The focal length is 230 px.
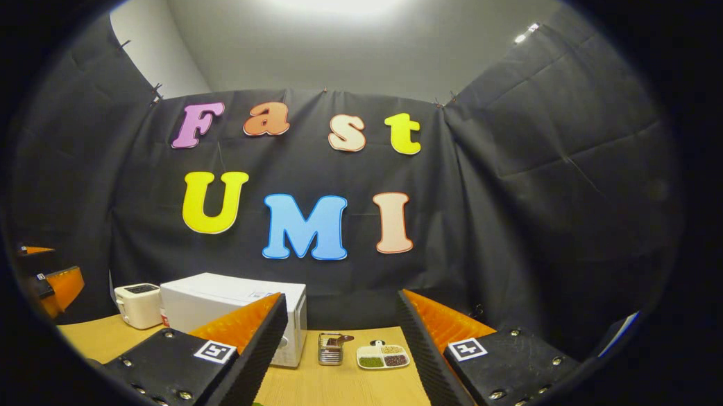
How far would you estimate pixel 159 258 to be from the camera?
0.668m

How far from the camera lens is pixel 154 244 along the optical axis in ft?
2.206

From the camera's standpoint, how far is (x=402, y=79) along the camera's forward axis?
80.73 inches

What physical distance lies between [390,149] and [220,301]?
3.264 ft

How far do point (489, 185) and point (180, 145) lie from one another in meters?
1.450

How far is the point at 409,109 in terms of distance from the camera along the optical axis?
45.11 inches

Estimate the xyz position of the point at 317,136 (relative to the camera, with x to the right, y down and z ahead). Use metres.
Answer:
(-0.204, -0.360, 0.994)

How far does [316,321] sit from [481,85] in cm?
140.4

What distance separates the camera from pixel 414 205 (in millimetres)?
1009

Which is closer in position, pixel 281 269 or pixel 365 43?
pixel 281 269

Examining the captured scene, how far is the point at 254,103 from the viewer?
955 millimetres

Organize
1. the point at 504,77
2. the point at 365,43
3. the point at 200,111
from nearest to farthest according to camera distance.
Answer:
the point at 504,77 → the point at 200,111 → the point at 365,43

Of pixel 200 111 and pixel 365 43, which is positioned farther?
pixel 365 43

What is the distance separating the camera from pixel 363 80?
2073 millimetres

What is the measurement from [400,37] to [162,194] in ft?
7.476

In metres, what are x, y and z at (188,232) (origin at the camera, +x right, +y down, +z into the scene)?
(-0.741, 0.148, 0.741)

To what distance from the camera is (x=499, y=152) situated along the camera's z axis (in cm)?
76.8

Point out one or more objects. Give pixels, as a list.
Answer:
- white toaster (138, 305)
